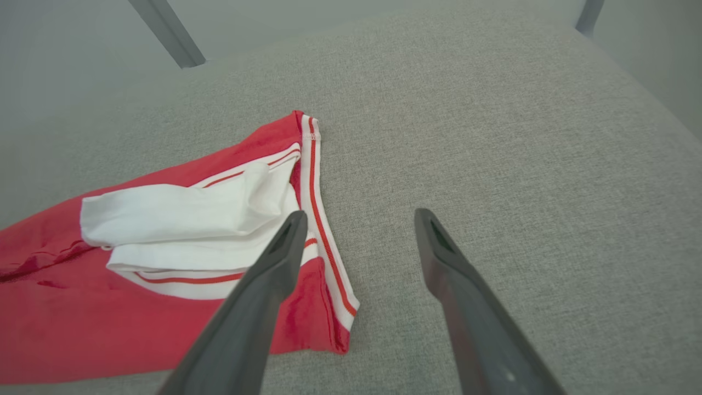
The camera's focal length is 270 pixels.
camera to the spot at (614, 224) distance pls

Its depth is about 0.165 m.

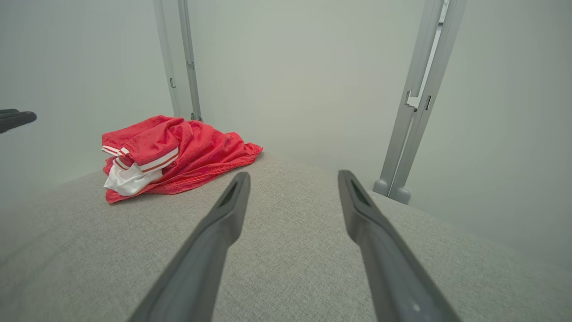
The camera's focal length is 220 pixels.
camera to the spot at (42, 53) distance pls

Its depth is about 0.565 m.

